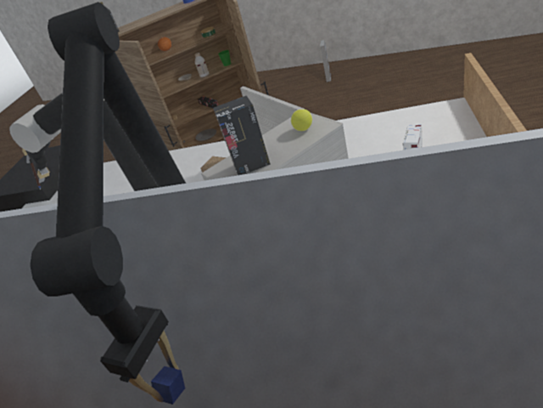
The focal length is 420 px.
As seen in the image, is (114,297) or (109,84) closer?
(114,297)

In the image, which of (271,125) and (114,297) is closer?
(114,297)

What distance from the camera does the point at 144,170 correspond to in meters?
1.108

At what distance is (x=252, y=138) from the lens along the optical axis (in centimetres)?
100.1

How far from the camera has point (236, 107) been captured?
0.963 meters

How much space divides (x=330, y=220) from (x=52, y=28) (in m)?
0.525

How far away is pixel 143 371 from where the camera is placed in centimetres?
113.4

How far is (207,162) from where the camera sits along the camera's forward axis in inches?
67.09

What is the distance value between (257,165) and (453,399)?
2.401 ft

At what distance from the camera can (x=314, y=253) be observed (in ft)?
2.538

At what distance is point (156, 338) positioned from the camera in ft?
1.960

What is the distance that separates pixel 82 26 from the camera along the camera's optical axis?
0.597 metres

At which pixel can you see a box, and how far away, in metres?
(242, 135), 0.989 metres

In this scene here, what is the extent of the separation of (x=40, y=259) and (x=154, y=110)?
6.381 ft

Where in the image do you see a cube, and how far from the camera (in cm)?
(169, 384), 63.8 cm

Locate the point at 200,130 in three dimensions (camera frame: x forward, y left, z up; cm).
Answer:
(291.4, 49.5, 51.3)

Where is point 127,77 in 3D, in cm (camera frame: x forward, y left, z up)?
(69.5, 24.2, 21.3)

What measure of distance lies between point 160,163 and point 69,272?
1.236ft

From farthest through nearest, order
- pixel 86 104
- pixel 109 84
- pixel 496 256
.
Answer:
pixel 496 256 → pixel 109 84 → pixel 86 104

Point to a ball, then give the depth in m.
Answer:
[301, 120], 1.104 m
